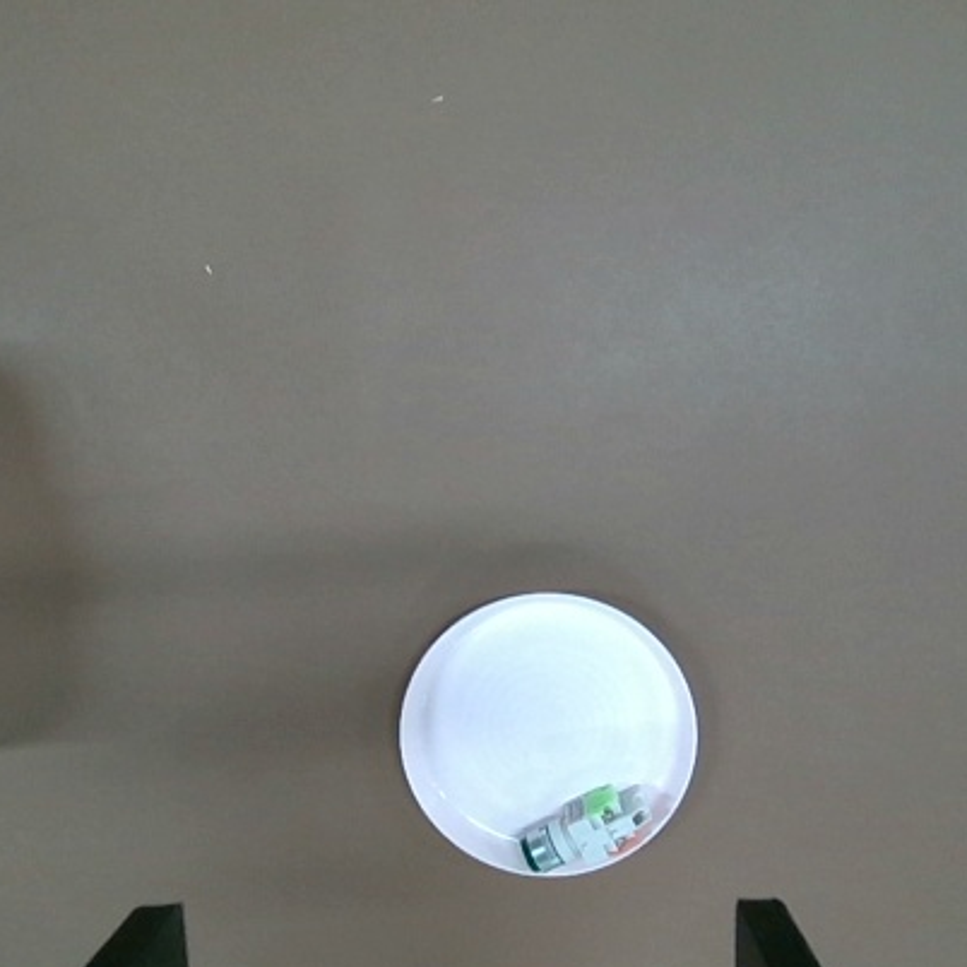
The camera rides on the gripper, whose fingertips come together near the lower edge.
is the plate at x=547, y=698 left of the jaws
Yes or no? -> no
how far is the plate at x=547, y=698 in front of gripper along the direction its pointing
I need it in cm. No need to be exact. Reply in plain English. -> Depth-wise, along the approach, the plate at x=547, y=698 lies in front of the fingers by 42 centimetres.
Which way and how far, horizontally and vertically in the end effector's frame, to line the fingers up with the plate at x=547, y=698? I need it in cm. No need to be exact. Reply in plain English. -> The sideways and vertical offset from the gripper's axis to the plate at x=547, y=698 is 3 centimetres right and 6 centimetres down.
